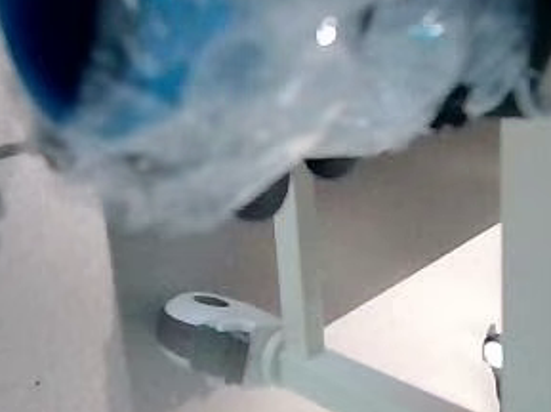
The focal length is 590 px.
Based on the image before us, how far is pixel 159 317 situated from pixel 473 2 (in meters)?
0.619

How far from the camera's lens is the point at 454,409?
0.506 m

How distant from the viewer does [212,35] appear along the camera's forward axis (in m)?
0.100

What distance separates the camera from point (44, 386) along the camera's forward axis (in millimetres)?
598

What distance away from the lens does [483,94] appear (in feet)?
0.344

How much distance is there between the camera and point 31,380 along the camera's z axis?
1.926ft

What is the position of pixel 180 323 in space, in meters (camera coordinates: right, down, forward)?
(-0.104, 0.128, 0.638)

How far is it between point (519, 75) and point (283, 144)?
0.148ft

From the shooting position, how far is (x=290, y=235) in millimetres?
576

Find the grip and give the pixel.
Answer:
(189, 27)

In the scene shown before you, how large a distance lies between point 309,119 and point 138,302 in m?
0.588

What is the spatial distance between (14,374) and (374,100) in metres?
0.569

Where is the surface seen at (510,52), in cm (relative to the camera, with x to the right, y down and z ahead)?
(3.8, -2.5, 10.1)

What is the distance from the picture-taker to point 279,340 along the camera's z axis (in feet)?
2.013

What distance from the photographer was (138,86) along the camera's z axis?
0.102m
